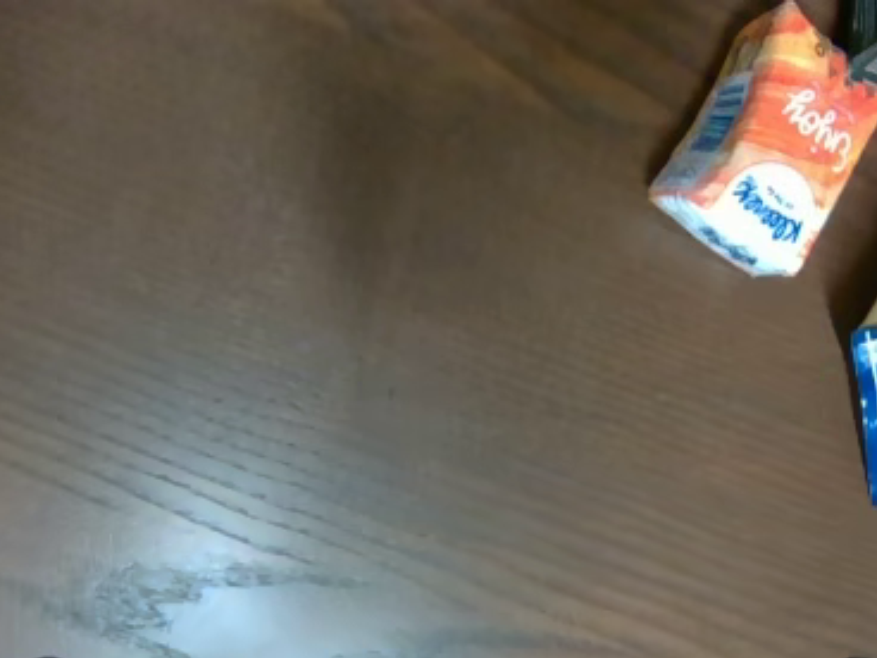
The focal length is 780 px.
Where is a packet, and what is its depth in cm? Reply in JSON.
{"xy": [749, 187], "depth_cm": 24.5}
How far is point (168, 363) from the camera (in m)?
0.267
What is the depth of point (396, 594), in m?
0.290
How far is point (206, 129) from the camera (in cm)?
25.6
